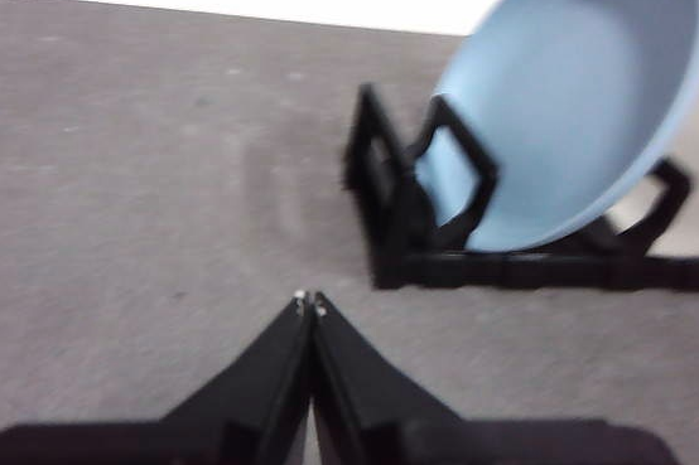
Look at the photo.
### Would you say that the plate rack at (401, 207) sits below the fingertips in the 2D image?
No.

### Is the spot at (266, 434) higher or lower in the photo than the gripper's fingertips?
In the photo, the spot at (266, 434) appears lower than the gripper's fingertips.

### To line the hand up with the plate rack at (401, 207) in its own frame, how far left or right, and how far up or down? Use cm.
Aligning the claw with the plate rack at (401, 207) in the gripper's frame takes 4.8 cm to the right and 4.0 cm down.

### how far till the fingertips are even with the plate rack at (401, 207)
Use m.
Around 0.176 m forward.

